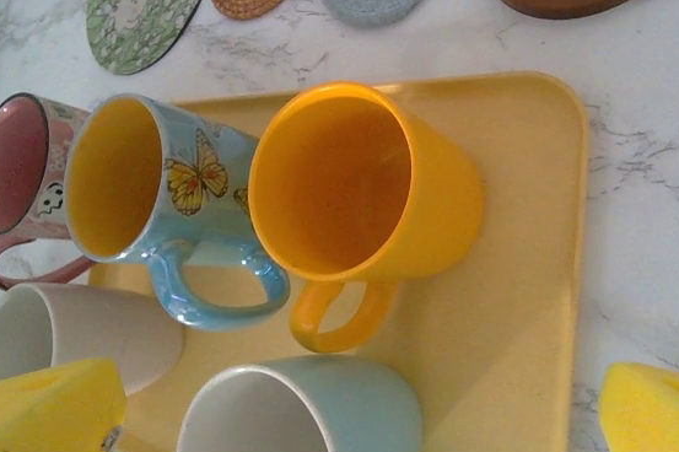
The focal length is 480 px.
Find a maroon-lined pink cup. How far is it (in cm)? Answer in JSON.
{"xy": [27, 139], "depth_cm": 31.9}
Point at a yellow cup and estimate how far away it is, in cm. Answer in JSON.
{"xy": [365, 195], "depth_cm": 28.3}
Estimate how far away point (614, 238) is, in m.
0.226
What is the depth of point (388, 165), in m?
0.281
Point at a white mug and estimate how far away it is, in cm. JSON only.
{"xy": [90, 312], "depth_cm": 29.1}
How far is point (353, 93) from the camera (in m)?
0.197
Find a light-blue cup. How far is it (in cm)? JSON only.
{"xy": [171, 188], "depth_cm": 22.0}
